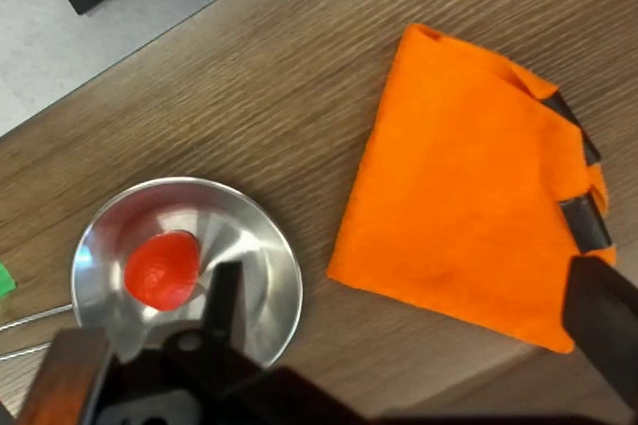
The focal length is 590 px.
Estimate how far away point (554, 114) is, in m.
0.32
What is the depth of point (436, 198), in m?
0.36
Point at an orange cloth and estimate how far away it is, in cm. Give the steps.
Location: (462, 193)
Endpoints: (453, 317), (532, 72)
Size in the image = sqrt((532 - 453)^2 + (317 - 72)^2) = 257 px
Real size: about 15.9 cm
Distance from the camera = focal length * real size / size in the image = 590 * 15.9 / 257 = 36.5 cm
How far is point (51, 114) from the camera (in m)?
0.35
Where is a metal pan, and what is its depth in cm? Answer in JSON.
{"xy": [269, 274], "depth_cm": 37.6}
